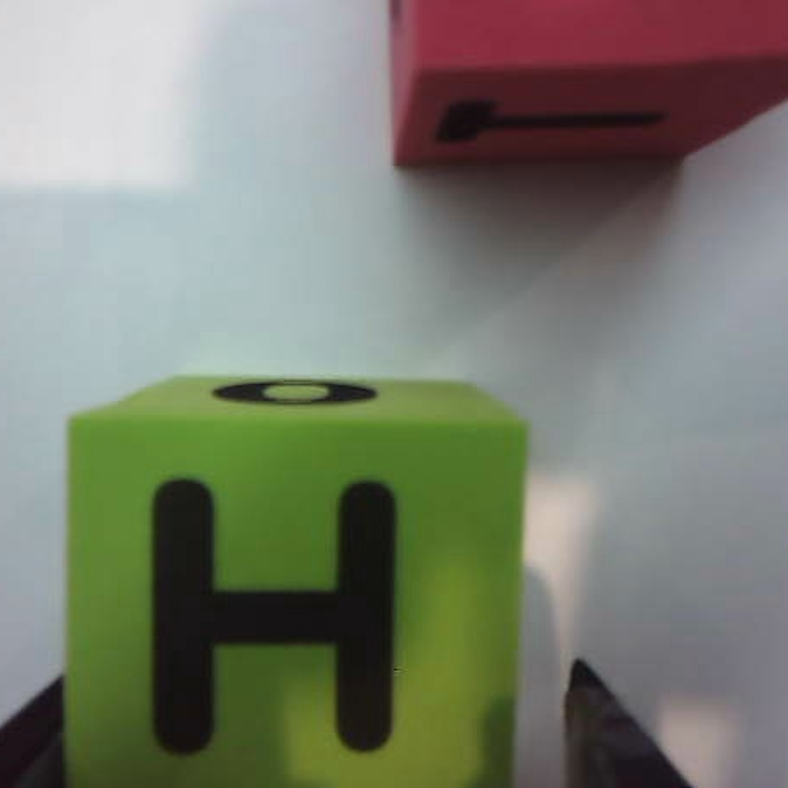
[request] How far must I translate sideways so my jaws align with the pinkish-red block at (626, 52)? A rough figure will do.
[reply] 32 millimeters to the right.
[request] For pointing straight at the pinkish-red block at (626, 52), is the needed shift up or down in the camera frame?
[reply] Up.
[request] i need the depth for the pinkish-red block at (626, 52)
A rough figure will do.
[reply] 82 millimeters.
